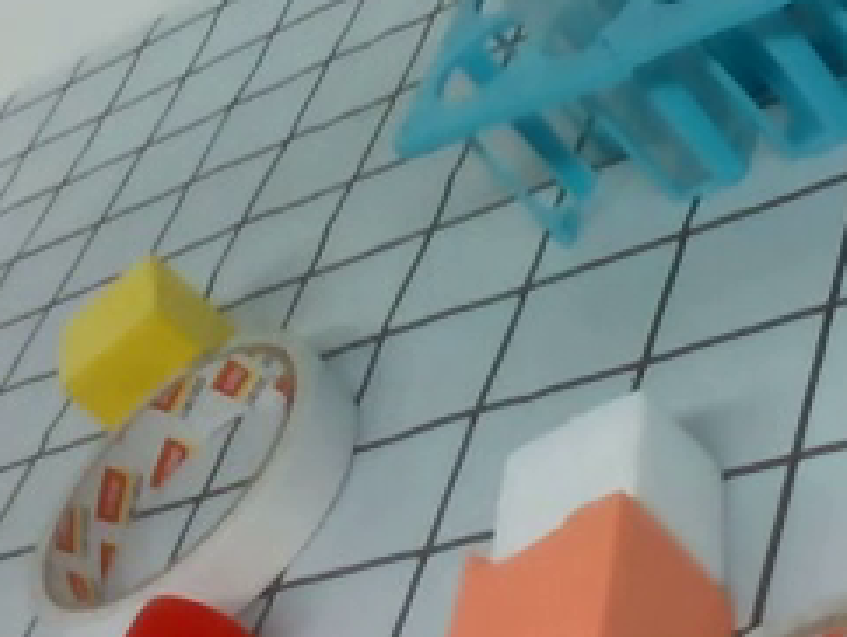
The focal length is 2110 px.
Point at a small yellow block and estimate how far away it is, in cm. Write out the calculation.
Pixel: (145, 323)
Edges: (70, 390), (193, 291)
Size in pixels = sqrt((193 - 70)^2 + (390 - 291)^2) = 158 px
Physical size: about 4.2 cm
Distance from the camera = focal length * physical size / size in pixels = 2110 * 4.2 / 158 = 56.1 cm
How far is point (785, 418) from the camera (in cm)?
40.0
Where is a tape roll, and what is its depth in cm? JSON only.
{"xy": [229, 421], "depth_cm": 55.9}
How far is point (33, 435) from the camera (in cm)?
64.0
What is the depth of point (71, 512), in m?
0.55
